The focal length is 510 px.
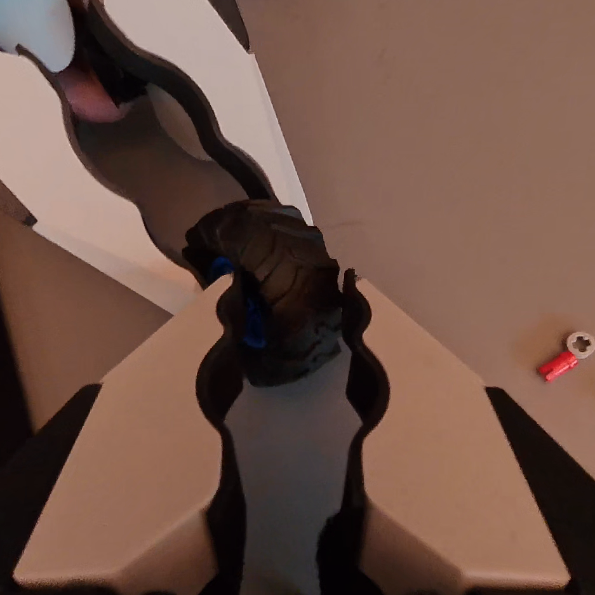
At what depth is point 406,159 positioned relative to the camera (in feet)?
0.619

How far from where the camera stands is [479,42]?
0.196 m

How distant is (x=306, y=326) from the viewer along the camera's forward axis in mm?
137

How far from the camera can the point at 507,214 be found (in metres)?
0.172

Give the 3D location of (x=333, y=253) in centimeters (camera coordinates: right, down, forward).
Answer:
(1.3, -1.5, 18.4)

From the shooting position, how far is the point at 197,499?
0.230 ft

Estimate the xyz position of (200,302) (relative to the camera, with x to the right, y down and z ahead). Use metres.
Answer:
(-0.022, 0.002, 0.117)

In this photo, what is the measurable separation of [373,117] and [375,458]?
153 millimetres

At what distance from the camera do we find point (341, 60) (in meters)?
0.211

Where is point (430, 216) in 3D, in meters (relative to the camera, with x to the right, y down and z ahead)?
(0.046, -0.027, 0.179)

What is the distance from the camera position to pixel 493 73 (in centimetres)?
19.0

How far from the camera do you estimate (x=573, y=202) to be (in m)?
0.167

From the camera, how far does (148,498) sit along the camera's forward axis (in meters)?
0.070

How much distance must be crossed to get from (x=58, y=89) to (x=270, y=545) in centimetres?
14.2
